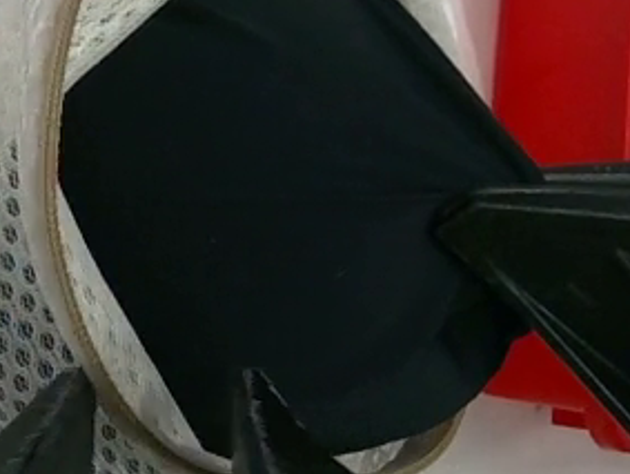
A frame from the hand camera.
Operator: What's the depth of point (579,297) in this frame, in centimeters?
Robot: 19.3 centimeters
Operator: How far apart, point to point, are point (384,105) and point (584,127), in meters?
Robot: 0.233 meters
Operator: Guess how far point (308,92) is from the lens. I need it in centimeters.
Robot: 17.6 centimeters
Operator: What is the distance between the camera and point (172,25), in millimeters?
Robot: 165 millimeters
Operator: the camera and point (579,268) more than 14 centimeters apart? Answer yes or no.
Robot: yes
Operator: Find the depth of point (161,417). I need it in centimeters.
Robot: 15.8 centimeters
